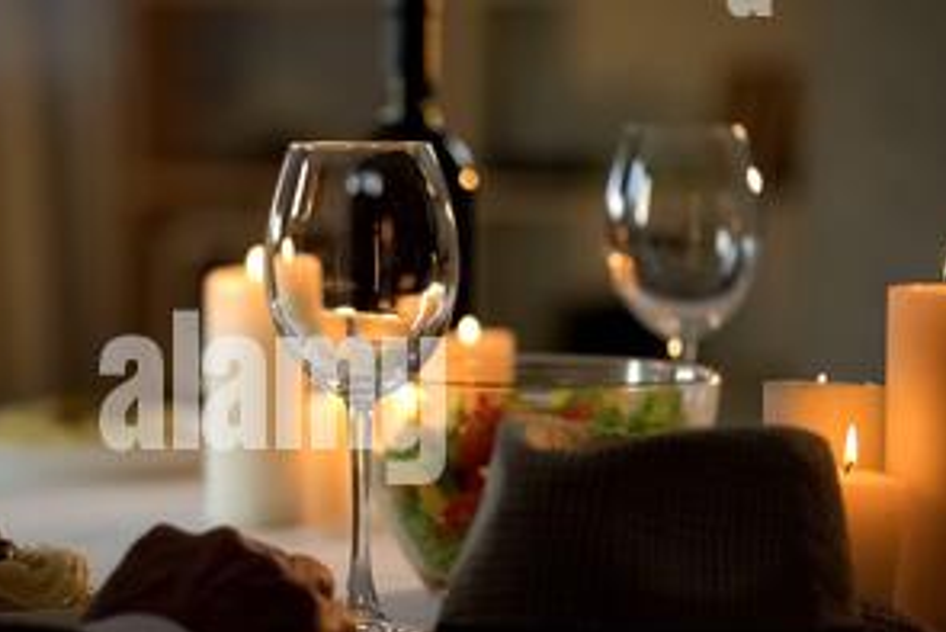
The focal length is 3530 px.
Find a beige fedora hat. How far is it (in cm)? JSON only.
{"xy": [642, 620], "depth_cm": 146.9}
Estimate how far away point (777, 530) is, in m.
1.48
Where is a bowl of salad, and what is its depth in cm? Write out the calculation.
Pixel: (537, 409)
Endpoints: (380, 498), (703, 367)
Apparent span = √((703 − 380)² + (498 − 367)²) = 349 px
Physical span ≈ 18.3 cm
Distance from the camera = focal length × physical span ÷ apparent span = 3530 × 18.3 ÷ 349 = 185.1 cm
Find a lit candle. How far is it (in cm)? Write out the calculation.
Pixel: (242, 466)
Endpoints: (248, 255), (254, 524)
Apparent span = √((254 − 248)² + (524 − 255)²) = 269 px
Physical span ≈ 16.3 cm
Distance from the camera = focal length × physical span ÷ apparent span = 3530 × 16.3 ÷ 269 = 213.9 cm
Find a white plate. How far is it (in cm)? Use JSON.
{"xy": [20, 460], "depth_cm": 232.2}
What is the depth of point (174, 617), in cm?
152.4
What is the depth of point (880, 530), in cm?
166.0
